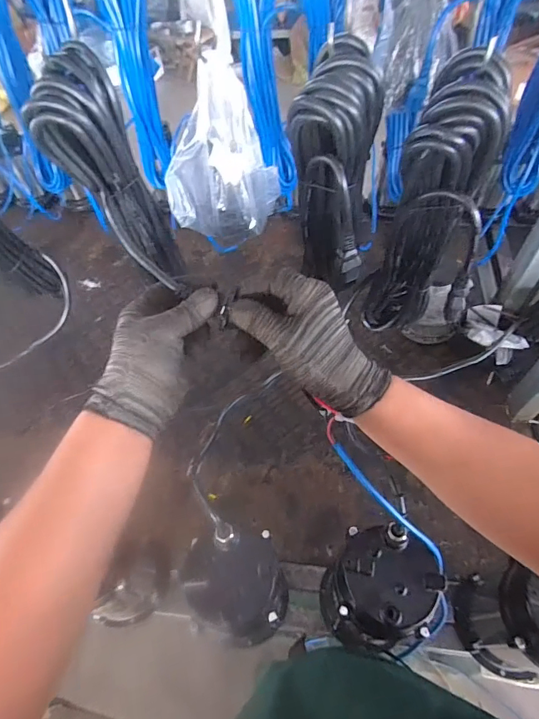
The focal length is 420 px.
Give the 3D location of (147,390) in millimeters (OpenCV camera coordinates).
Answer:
(-102, 26, 352)

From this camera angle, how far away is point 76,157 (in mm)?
385

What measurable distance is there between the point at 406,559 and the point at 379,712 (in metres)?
0.192

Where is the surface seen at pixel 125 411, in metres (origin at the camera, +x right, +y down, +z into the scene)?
(-0.118, 0.043, 0.345)

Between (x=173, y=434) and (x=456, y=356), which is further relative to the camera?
(x=456, y=356)

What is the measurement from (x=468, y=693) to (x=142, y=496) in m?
1.197

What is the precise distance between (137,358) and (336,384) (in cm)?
17.1

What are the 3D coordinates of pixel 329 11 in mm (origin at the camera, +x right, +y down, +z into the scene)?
(83, -481, 583)

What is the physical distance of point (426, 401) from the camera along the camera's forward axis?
364 mm

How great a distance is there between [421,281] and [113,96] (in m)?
0.373

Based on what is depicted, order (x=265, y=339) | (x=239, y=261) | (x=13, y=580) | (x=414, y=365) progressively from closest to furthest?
1. (x=13, y=580)
2. (x=265, y=339)
3. (x=414, y=365)
4. (x=239, y=261)

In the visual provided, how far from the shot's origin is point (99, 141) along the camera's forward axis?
1.202 ft

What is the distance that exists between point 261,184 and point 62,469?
0.322 meters

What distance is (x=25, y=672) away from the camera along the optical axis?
0.271 metres

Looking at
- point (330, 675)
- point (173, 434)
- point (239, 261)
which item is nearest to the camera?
point (330, 675)

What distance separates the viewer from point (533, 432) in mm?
852

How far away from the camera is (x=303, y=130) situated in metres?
0.354

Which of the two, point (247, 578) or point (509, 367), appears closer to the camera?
point (247, 578)

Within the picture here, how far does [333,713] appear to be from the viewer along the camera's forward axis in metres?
0.348

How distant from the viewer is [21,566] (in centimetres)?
28.7

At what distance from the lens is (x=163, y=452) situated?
0.828 meters

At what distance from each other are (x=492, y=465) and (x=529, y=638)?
277 mm

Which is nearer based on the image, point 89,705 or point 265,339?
point 265,339
